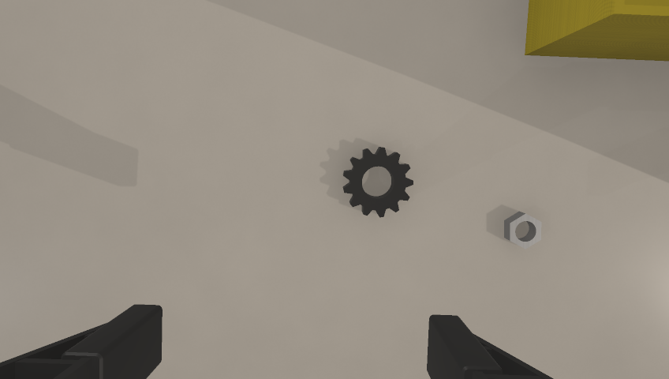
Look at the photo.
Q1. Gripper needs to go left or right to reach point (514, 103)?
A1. right

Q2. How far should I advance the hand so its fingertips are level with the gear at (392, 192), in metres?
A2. approximately 0.095 metres

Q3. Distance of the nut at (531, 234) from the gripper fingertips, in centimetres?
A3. approximately 15.4 centimetres

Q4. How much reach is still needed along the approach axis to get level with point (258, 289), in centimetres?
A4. approximately 10.7 centimetres

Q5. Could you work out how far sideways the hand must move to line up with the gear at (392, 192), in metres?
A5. right by 0.041 metres

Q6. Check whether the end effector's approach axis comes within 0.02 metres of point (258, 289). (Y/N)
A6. N

